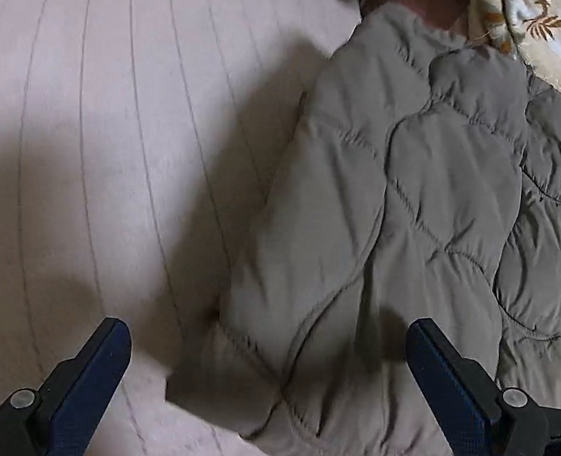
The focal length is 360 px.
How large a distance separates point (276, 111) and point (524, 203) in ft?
0.587

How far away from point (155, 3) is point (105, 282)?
220 mm

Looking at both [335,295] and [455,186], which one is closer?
[335,295]

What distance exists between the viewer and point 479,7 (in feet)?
1.039

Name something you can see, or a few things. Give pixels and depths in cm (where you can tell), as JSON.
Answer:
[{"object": "grey-brown quilted jacket", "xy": [437, 240]}, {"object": "pink quilted bed cover", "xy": [7, 92], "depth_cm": 15.3}]

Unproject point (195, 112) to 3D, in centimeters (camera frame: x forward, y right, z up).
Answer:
(21.5, -5.3, 7.2)

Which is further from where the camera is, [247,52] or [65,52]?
[247,52]

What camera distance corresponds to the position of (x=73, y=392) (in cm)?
7.1

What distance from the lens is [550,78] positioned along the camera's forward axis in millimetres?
354

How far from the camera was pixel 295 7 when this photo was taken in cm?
32.4

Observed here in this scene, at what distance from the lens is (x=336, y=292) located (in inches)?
4.98

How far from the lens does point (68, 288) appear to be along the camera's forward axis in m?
0.141

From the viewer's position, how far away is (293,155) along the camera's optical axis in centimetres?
14.7

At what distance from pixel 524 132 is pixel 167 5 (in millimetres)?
281

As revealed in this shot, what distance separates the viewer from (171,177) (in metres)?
0.189

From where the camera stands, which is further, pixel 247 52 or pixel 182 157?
pixel 247 52

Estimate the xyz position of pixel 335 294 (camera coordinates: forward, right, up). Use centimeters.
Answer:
(12.6, 1.9, -2.4)

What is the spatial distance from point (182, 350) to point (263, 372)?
2.42 inches
